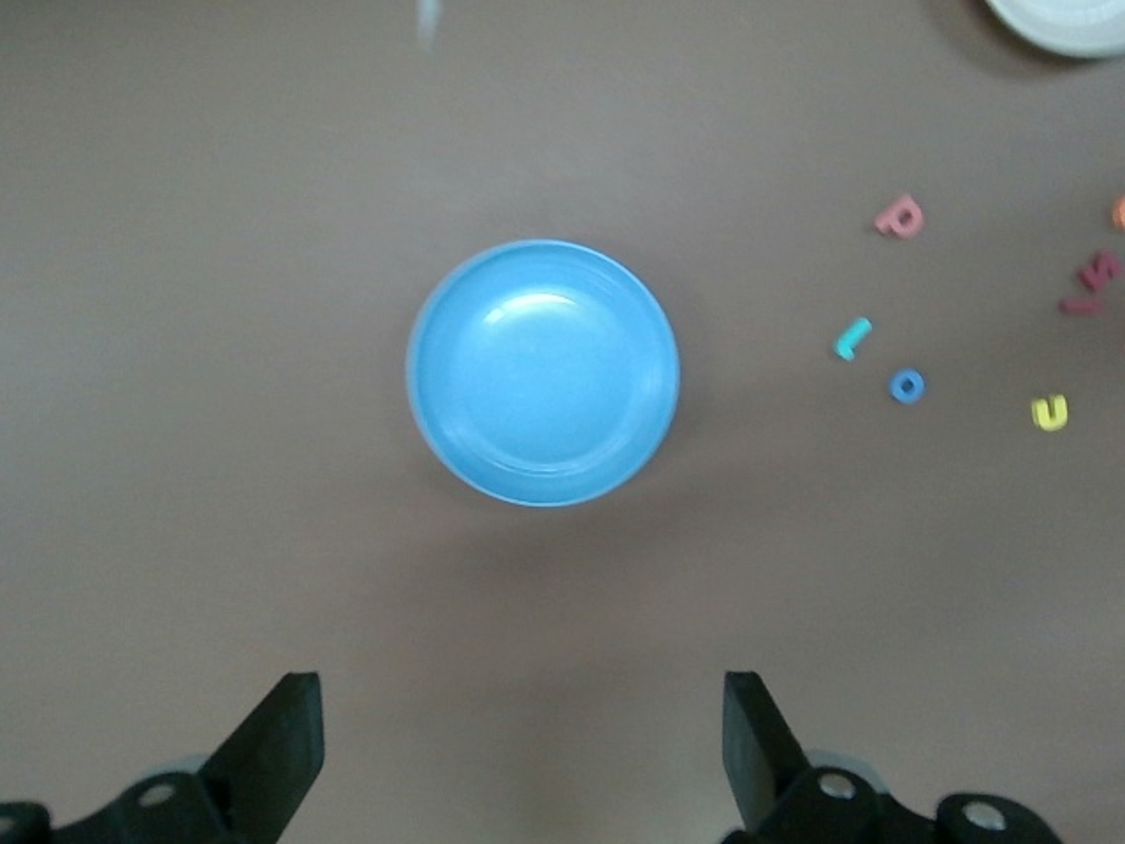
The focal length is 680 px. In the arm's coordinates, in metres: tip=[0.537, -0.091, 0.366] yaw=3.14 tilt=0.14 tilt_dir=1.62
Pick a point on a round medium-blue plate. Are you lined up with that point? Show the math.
Round medium-blue plate: pixel (544, 375)
Going straight down, the gripper lands at: (550, 401)
Gap right in the image ≈ -0.004 m
Gap up in the image ≈ 0.020 m
Image right, in the arm's axes = (cos(yaw), sin(yaw)) = (cos(3.14), sin(3.14)) = (-1.000, 0.002)
Image up, in the arm's axes = (-sin(yaw), cos(yaw)) = (-0.002, -1.000)
Move = gap right × image right + gap up × image up = -0.004 × (-1.000, 0.002) + 0.020 × (-0.002, -1.000) = (0.004, -0.020) m
New position = tip + move = (0.537, -0.091) + (0.004, -0.020) = (0.541, -0.111) m
Distance to move = √(0.004² + (-0.020)²) = 0.02040 m
Lined up (within 0.02 m)? 0.02040 ≥ 0.02, so no
